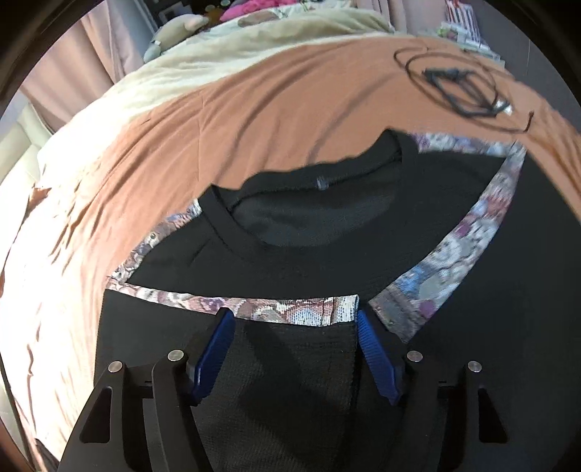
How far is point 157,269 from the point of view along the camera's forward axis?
0.168m

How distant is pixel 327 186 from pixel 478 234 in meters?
0.118

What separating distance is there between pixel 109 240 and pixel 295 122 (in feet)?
0.895

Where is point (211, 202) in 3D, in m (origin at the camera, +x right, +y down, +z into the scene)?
(-0.070, -0.044, 0.186)

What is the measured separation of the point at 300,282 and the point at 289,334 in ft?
0.104

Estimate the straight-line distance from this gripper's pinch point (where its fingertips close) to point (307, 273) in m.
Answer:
0.024

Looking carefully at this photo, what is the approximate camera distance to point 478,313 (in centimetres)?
9.2

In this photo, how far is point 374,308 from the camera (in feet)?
0.375

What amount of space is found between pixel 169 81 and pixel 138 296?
1.918 feet

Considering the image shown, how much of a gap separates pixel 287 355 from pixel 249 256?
2.75 inches

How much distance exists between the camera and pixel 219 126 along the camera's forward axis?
0.240 m

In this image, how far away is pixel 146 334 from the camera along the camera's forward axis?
140mm

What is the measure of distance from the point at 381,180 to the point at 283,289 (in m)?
0.108

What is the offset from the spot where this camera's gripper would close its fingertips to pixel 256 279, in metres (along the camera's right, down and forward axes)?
(-0.022, -0.018, 0.009)

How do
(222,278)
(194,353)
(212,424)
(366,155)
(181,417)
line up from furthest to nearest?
(366,155)
(222,278)
(212,424)
(194,353)
(181,417)

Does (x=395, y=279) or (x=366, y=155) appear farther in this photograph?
(x=366, y=155)

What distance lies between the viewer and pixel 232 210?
0.174 m

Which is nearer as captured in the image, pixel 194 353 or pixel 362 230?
pixel 194 353

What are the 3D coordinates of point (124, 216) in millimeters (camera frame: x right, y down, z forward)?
(-220, -47, 232)

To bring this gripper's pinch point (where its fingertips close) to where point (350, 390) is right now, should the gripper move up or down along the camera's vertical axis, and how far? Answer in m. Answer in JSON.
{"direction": "down", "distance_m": 0.036}

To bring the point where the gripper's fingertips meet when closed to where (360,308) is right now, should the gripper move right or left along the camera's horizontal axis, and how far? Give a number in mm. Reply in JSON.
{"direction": "right", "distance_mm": 38}

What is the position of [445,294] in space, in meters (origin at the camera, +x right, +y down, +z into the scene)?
(0.088, 0.024, 0.105)

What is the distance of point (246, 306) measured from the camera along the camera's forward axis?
0.436 feet

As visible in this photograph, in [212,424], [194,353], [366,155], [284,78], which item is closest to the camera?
[194,353]

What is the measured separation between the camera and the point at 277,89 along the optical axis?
0.244m

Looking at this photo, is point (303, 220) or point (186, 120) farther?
point (186, 120)

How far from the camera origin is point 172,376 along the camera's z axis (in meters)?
0.061
